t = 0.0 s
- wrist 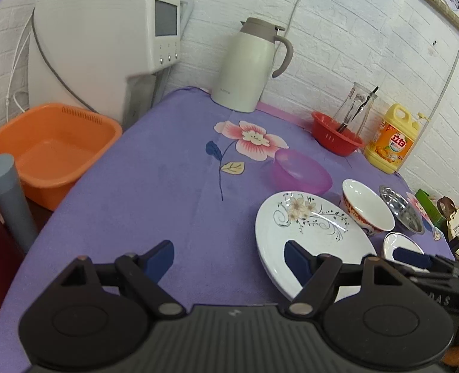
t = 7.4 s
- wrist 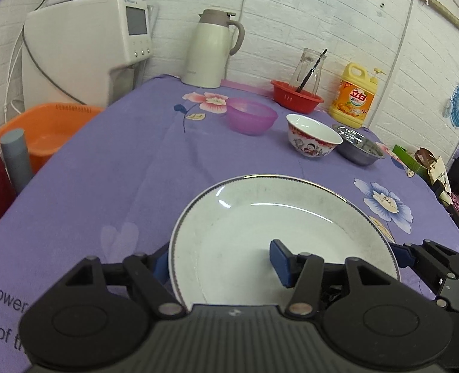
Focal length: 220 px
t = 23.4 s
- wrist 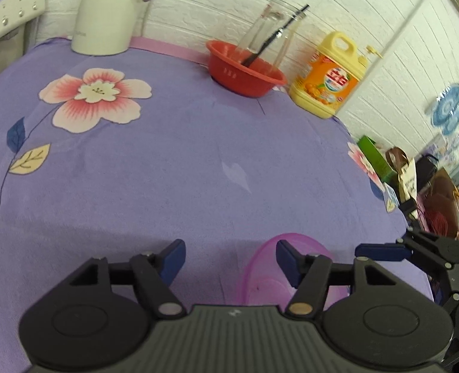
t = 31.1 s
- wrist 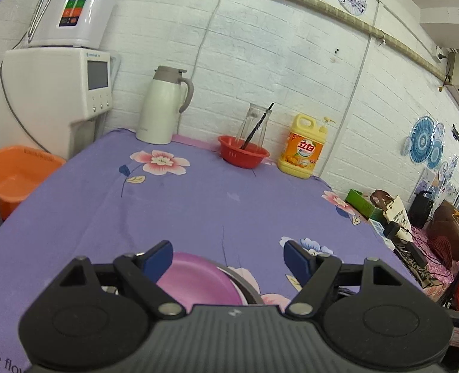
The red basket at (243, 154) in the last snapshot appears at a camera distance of 70.3 centimetres.
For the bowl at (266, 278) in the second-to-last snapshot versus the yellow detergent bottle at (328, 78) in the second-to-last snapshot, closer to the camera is the bowl.
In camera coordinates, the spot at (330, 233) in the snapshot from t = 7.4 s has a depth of 18.5 centimetres.
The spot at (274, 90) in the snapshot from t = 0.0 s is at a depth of 65.6 centimetres.
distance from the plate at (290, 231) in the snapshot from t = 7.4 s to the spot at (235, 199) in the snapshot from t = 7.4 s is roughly 5.4 centimetres
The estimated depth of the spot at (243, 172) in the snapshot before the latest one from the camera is 26.6 centimetres.
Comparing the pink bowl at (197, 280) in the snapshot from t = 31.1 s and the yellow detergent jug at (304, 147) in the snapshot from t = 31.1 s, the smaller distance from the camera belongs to the pink bowl.
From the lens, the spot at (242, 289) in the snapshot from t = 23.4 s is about 17.1 centimetres away.
